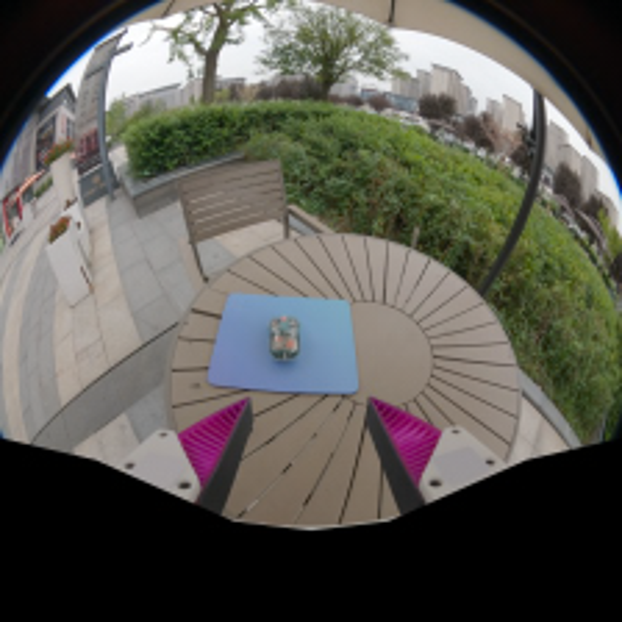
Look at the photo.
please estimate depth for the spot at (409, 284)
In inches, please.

23.4

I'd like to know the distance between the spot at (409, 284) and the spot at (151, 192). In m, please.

2.927

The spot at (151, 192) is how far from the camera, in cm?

212.3

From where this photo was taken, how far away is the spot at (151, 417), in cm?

94.9

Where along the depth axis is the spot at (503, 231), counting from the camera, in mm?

1221

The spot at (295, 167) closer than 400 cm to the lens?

yes

